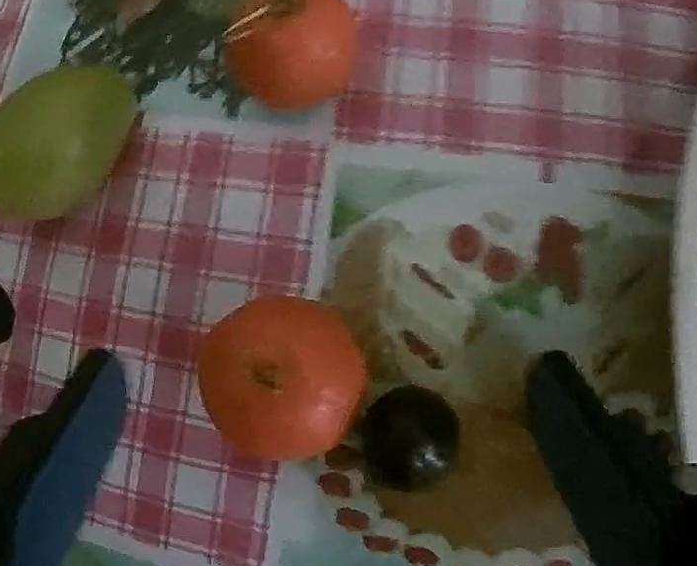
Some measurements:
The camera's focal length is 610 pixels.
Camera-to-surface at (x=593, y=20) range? That's 159 millimetres.
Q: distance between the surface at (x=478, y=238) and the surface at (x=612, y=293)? Best guess: 40 millimetres.
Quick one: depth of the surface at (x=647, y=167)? The surface at (x=647, y=167) sits about 153 millimetres away.
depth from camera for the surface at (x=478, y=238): Somewhere near 157 millimetres.
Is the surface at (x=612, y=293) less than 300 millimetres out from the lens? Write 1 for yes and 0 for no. 1
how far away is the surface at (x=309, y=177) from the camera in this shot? Maybe 165 millimetres.
